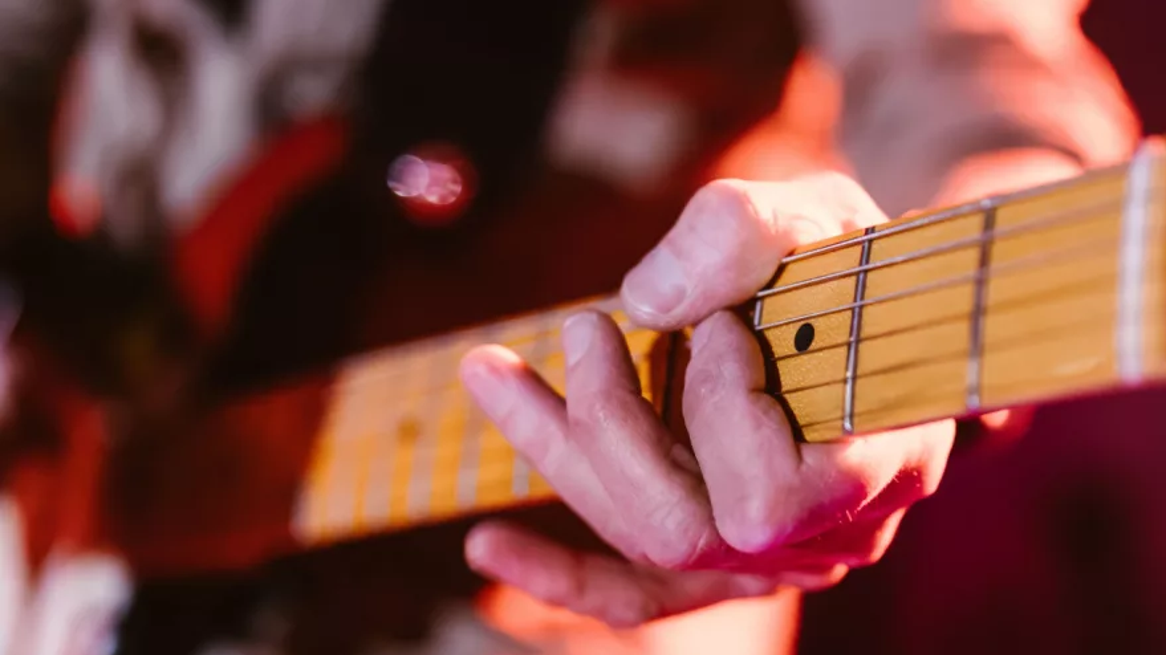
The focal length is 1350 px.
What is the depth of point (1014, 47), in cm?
49.6
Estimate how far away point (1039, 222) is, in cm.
28.9
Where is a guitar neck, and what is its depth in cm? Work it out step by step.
Position in the image: (812, 332)
Edges: (315, 464), (1150, 259)
Size in pixels = sqrt((1150 - 315)**2 + (464 - 259)**2) = 860 px
Real size ~ 20.0 cm
Distance from the camera = focal length * real size / size in pixels = 1350 * 20.0 / 860 = 31.4 cm
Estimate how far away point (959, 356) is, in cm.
29.7
